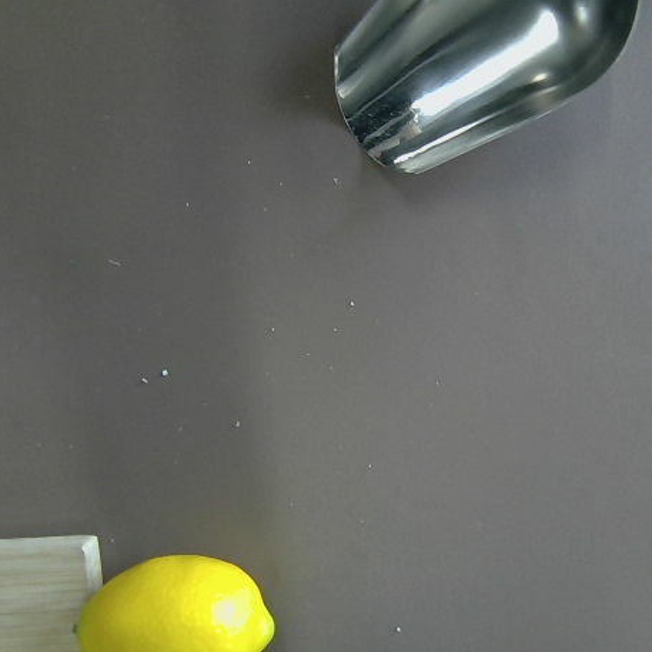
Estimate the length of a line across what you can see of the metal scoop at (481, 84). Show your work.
Physical span ≈ 12.1 cm
Edges: (334, 84), (589, 84)
Apparent span = 589 − 334 = 255 px
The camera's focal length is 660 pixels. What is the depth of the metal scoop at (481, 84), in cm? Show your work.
Depth = focal length × physical span / apparent span = 660 × 12.1 / 255 = 31.3 cm
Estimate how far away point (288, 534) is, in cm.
35.7
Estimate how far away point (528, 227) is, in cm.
34.6
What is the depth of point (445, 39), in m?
0.311
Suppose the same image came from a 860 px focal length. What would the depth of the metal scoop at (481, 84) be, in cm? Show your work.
Depth = focal length × physical span / apparent span = 860 × 12.1 / 255 = 40.8 cm
